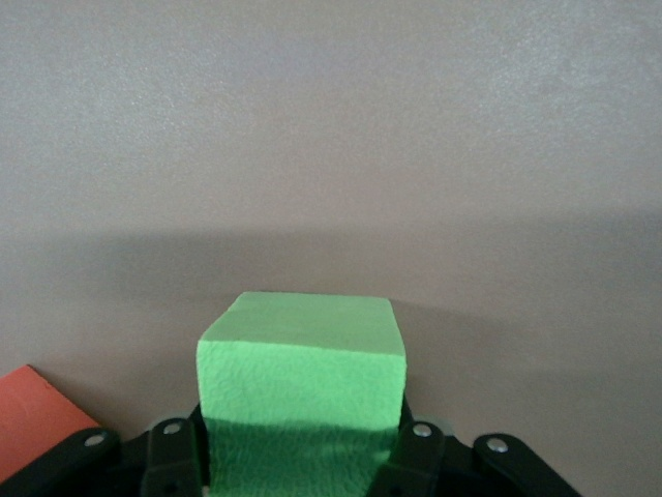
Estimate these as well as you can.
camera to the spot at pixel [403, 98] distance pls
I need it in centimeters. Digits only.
14.4
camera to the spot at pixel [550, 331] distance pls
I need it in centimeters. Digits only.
15.5
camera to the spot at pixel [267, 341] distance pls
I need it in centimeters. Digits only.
11.2
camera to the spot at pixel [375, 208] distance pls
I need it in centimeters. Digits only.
15.3
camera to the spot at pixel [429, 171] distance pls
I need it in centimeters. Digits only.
14.8
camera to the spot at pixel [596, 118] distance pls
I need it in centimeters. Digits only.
13.7
